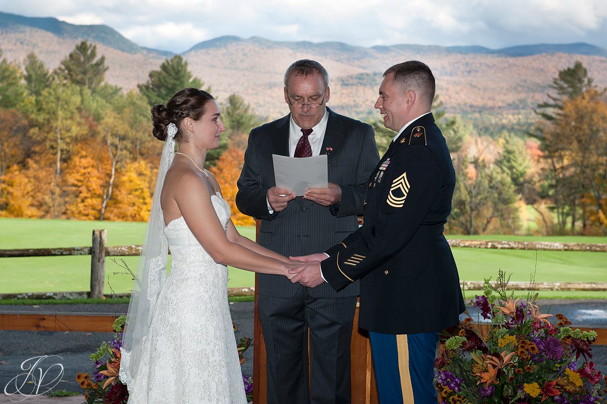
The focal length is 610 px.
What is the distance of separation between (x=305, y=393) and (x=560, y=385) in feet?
4.19

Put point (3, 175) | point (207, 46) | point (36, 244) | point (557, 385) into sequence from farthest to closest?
point (207, 46) → point (3, 175) → point (36, 244) → point (557, 385)

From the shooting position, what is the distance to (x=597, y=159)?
29.4m

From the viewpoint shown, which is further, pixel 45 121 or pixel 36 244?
pixel 45 121

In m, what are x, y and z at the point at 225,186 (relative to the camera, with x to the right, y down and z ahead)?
(-4.35, -0.87, 34.47)

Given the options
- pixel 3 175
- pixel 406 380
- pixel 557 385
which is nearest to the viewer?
pixel 406 380

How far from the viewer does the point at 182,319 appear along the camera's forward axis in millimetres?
2865

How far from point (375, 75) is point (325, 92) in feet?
185

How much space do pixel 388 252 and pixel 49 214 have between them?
34222 mm

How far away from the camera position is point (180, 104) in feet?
9.73

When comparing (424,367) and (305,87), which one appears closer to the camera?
(424,367)

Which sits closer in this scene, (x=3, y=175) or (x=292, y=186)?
(x=292, y=186)

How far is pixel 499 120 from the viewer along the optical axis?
4503 centimetres

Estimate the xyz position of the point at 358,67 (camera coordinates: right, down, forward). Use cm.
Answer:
(557, -1368, 6238)

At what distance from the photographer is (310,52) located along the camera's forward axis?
7581 centimetres

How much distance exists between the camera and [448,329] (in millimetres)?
3326

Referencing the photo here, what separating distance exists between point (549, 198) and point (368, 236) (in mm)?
35100

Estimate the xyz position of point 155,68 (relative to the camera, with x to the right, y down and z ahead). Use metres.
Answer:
(-10.14, -9.11, 42.00)

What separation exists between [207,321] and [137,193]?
34.0 m

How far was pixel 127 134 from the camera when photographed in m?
36.8

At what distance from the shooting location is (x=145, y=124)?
3750cm

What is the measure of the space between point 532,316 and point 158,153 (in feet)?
119

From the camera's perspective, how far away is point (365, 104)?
177ft
